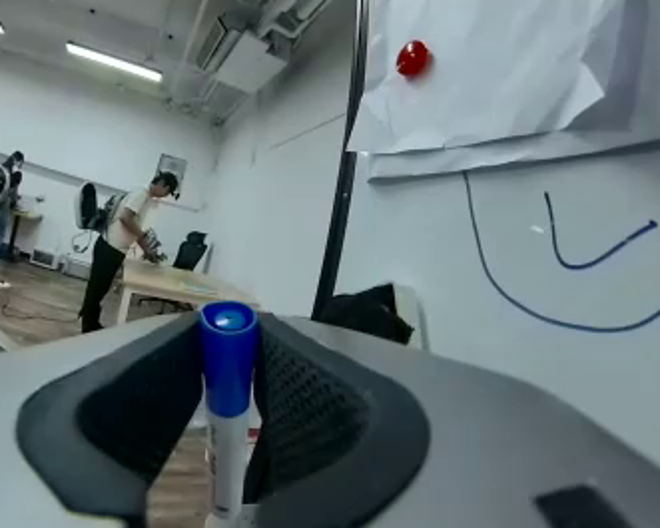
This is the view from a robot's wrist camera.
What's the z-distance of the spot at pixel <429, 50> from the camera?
Close to 19.6 centimetres.

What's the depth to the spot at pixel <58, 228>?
The depth is 301.4 centimetres.

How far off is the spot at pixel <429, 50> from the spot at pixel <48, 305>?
Just about 364.1 centimetres.

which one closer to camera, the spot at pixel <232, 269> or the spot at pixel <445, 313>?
The spot at pixel <445, 313> sits closer.

